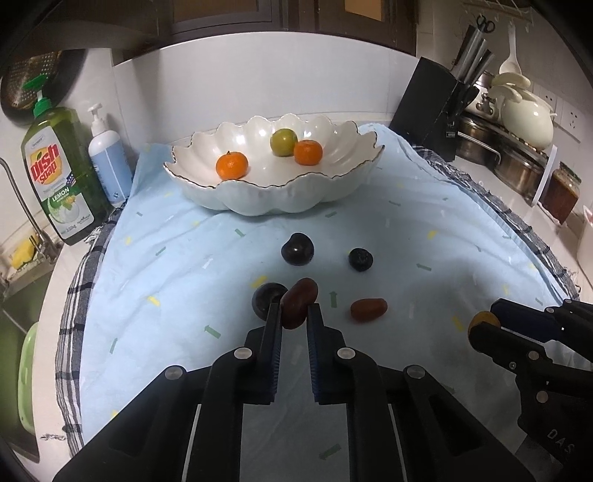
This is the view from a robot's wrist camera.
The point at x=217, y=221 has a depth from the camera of 250 mm.
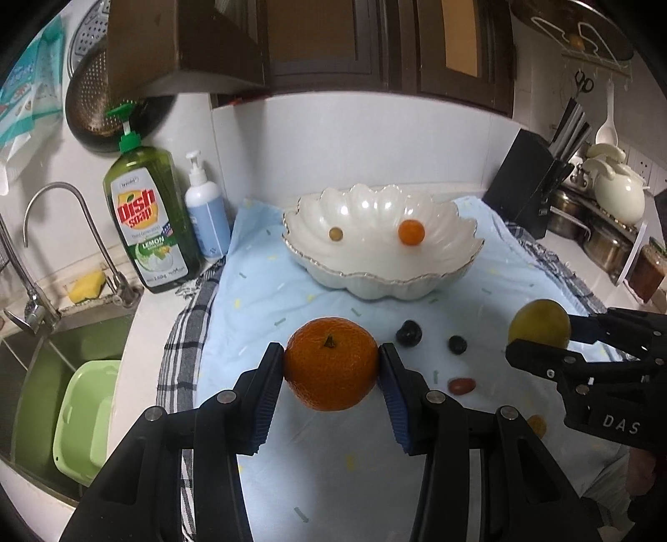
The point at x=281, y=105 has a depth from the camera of 339 mm.
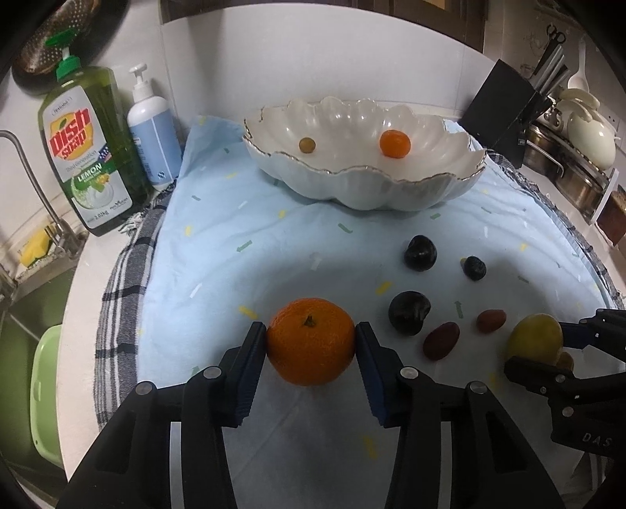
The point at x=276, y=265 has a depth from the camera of 187 mm.
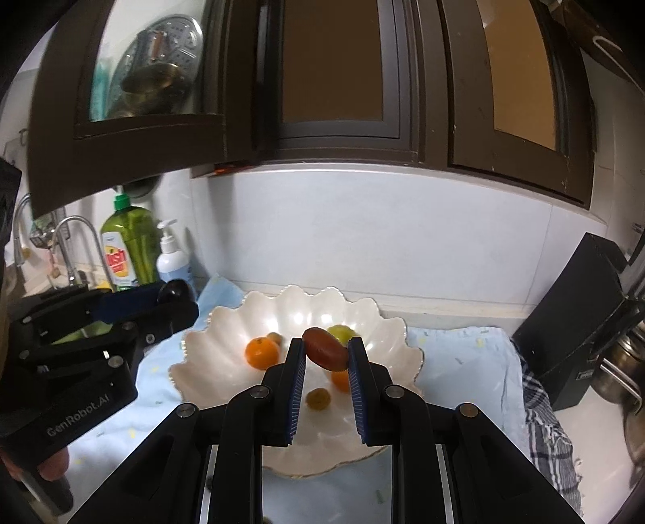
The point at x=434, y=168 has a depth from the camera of 343 mm.
